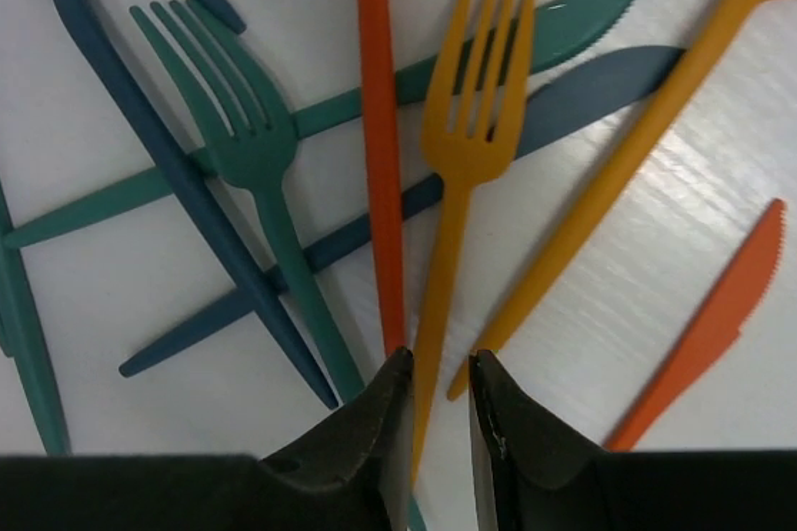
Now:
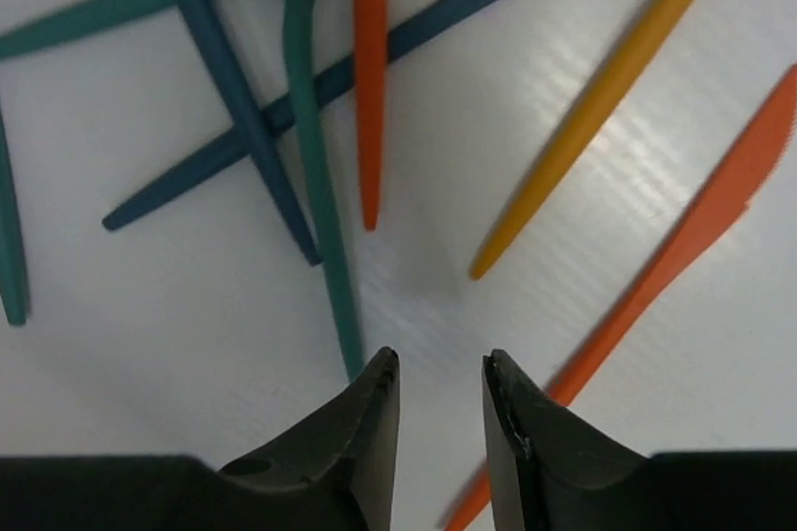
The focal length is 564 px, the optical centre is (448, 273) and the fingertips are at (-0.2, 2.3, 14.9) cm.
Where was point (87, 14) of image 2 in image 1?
[96, 206]
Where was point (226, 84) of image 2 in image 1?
[225, 255]
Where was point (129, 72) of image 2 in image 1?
[136, 249]
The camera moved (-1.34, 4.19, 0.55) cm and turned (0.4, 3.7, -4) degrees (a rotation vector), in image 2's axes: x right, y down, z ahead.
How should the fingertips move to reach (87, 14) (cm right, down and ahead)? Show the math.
Match in image 1: (96, 206)
Lens distortion: small
Corrected for the turn = (96, 206) rotated by (-0.4, -3.7, 4) degrees = (49, 180)
Shift in y = 180 - 14 = 166 px
Pixels from centre = 180 - 273 = -93 px
Depth = (focal length · move down - pixels from centre · move ahead) / shift = (564 · 4.19 - (-93) · 0.55) / 166 = (2363.16 - (-51.15)) / 166 = 2414.31 / 166 = 14.5 cm
Right of the camera ≈ -9.4 cm
Down from the camera ≈ -6.8 cm
Offset = (right, down, depth) - fingertips = (-9.4, -6.8, 14.5) - (-0.2, 2.3, 14.9) = (-9.2, -9.1, -0.4) cm
Between the fingers? no
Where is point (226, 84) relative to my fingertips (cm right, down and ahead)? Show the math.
Match in image 1: (225, 255)
Lens distortion: small
Corrected for the turn = (225, 255) rotated by (-0.4, -3.7, 4) degrees = (184, 241)
Shift in y = 241 - 84 = 157 px
Pixels from centre = 241 - 273 = -32 px
Depth = (focal length · move down - pixels from centre · move ahead) / shift = (564 · 4.19 - (-32) · 0.55) / 157 = (2363.16 - (-17.6)) / 157 = 2380.76 / 157 = 15.2 cm
Right of the camera = (x - centre x) · depth / focal length = (226 - 448) · 15.2 / 564 = -6.0 cm
Down from the camera = (y - centre y) · depth / focal length = (84 - 273) · 15.2 / 564 = -5.1 cm
Offset = (right, down, depth) - fingertips = (-6.0, -5.1, 15.2) - (-0.2, 2.3, 14.9) = (-5.8, -7.4, 0.3) cm
Between the fingers? no
